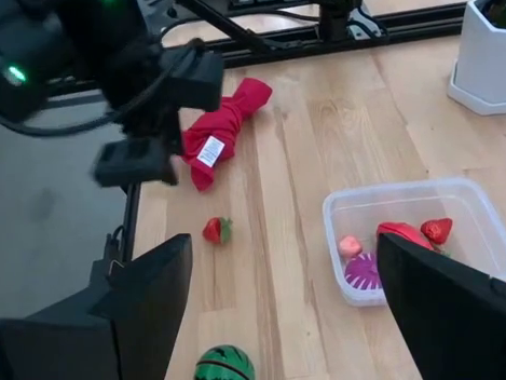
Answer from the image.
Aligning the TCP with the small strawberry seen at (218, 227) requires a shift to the left.
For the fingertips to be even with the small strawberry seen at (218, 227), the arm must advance 31 cm.
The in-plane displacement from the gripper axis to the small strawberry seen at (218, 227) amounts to 5 cm to the left and 15 cm down.
